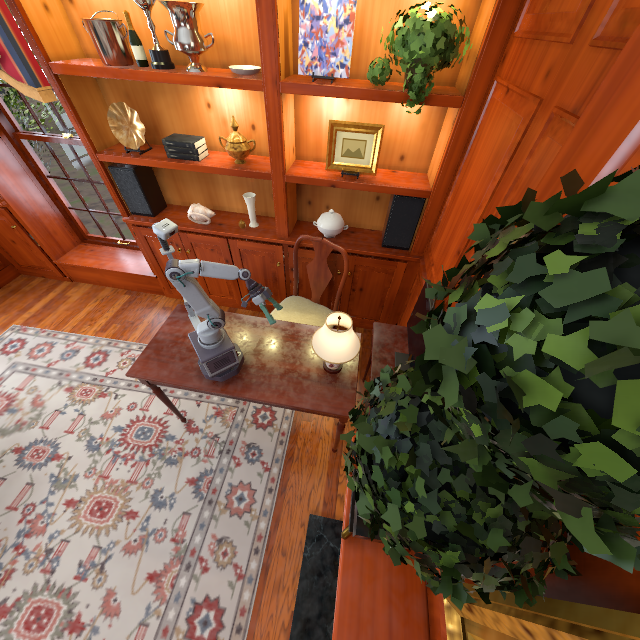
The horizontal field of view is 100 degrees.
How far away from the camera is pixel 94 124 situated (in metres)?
1.800

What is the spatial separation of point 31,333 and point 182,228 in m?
1.821

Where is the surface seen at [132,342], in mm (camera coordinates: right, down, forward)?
(-1720, 206, 2443)

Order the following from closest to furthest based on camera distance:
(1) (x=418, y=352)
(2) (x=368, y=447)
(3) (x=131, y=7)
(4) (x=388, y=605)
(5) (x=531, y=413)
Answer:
(5) (x=531, y=413) → (2) (x=368, y=447) → (4) (x=388, y=605) → (1) (x=418, y=352) → (3) (x=131, y=7)

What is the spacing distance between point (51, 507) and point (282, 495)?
4.586 ft

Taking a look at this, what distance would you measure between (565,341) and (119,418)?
2.573m

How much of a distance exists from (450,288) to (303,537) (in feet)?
6.339

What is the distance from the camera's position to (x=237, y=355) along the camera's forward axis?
1359mm

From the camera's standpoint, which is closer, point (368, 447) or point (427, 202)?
point (368, 447)

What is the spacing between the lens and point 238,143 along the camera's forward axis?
1703 mm

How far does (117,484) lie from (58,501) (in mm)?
324

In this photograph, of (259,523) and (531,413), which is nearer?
(531,413)

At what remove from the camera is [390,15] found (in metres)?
1.344

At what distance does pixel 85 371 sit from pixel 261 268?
67.06 inches

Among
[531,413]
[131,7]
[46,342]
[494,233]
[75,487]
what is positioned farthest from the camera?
[46,342]

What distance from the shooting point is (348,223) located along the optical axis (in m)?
2.202

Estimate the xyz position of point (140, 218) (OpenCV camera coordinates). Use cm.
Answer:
(-146.6, -82.9, 217.5)

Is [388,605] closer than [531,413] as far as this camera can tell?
No

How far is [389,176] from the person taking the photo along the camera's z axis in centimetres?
177.2

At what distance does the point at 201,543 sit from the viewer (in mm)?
1541

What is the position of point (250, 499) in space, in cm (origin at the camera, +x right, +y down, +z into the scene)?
(-44.1, 113.9, 169.0)

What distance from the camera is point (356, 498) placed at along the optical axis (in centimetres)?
33.3

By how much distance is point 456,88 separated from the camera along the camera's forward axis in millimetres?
1457
